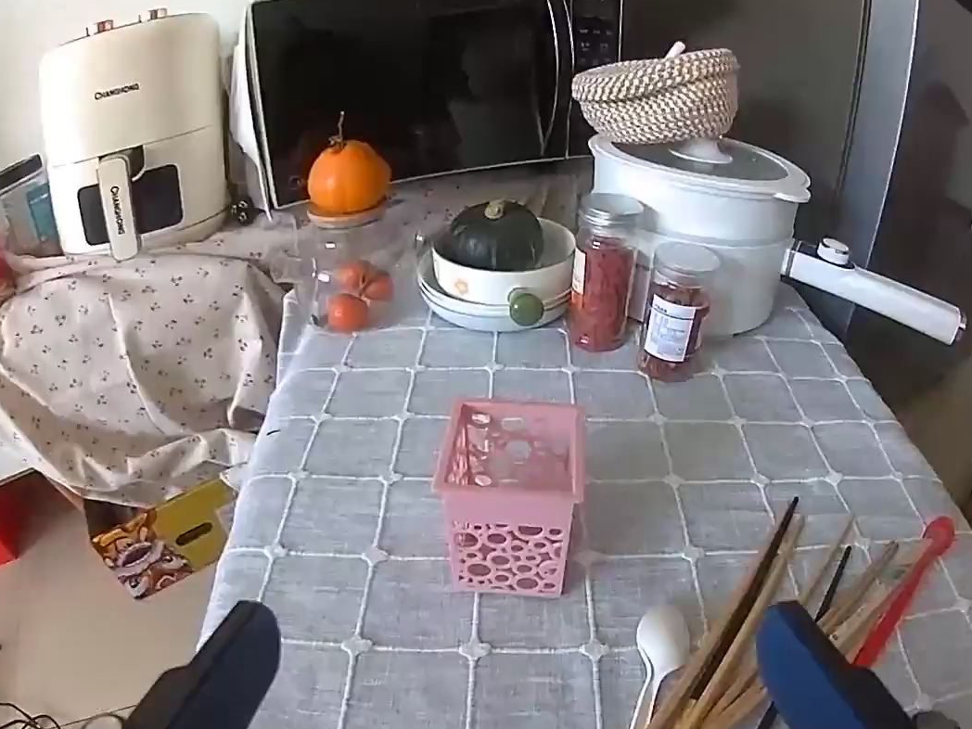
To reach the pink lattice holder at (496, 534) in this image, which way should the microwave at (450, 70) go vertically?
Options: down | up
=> down
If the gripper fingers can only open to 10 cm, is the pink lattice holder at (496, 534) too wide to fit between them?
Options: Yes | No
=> No
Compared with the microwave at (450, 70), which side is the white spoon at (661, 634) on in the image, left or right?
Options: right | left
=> right
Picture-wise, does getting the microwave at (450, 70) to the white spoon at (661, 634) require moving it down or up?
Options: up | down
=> down
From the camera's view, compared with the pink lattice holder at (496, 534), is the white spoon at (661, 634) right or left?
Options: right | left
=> right
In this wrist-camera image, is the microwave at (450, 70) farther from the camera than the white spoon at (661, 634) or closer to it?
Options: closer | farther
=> farther
